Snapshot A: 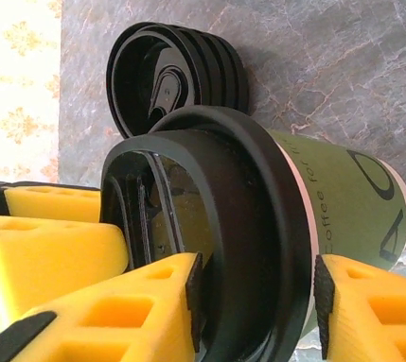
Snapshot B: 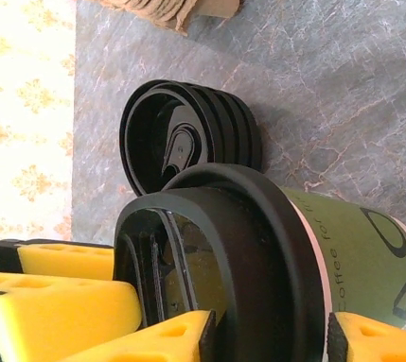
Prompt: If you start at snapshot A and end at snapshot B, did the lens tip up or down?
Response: up

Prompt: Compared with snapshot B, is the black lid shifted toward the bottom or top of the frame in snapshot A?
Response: top

